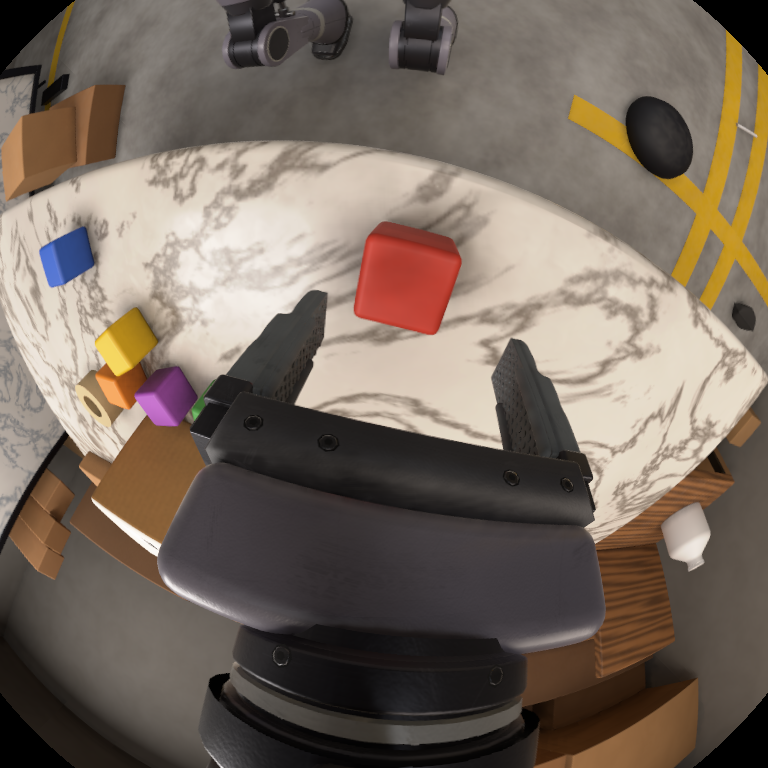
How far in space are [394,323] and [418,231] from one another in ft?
0.229

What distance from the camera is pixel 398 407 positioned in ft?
1.067

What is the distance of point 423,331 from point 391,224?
8.2 cm

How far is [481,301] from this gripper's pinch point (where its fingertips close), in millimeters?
116

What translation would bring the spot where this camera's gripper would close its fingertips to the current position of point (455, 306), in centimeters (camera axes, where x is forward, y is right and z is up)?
(9.1, 4.4, 4.1)

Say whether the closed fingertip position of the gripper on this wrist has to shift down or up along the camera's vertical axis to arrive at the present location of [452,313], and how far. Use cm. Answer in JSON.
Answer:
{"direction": "up", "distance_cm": 3.6}

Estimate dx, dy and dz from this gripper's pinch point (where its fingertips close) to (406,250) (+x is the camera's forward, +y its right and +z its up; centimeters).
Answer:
(1.0, -0.3, 5.3)

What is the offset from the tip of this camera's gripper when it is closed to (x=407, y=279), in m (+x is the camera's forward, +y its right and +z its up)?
(0.022, -0.002, 0.039)

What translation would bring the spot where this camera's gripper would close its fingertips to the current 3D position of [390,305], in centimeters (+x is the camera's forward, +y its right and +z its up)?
(3.4, -1.2, 2.5)

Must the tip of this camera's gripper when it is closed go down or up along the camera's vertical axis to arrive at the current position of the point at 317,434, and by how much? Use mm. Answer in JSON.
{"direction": "down", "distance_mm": 36}

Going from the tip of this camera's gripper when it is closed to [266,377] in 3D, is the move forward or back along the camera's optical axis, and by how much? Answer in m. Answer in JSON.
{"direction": "back", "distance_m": 0.063}

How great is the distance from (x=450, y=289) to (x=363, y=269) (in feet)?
0.180

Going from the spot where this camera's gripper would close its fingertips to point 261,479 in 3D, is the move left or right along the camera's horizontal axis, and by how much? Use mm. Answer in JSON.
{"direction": "left", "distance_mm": 40}

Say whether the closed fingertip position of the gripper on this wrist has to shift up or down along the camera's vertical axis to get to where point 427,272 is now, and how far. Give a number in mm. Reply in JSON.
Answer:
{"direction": "up", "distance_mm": 42}

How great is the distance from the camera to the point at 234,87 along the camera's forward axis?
537mm

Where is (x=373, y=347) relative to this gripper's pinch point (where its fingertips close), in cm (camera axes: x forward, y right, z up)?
(12.8, -2.6, 1.0)

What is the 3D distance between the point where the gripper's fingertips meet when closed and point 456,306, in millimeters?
109

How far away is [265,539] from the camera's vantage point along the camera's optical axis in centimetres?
4.3

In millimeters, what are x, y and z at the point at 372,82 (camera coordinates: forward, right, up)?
(547, -34, 881)

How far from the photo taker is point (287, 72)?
519 mm
